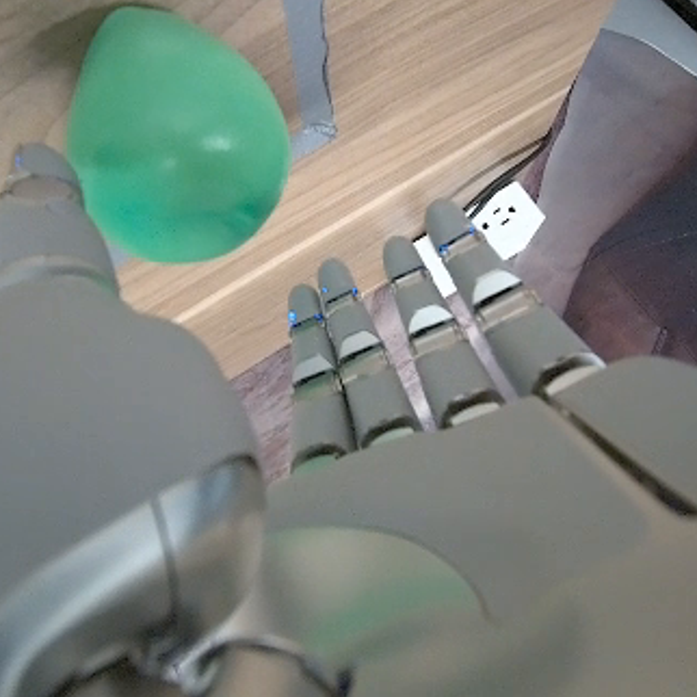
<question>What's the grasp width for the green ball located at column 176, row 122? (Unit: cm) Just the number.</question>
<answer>6.5</answer>
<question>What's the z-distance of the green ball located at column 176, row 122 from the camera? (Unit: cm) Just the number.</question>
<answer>13.3</answer>
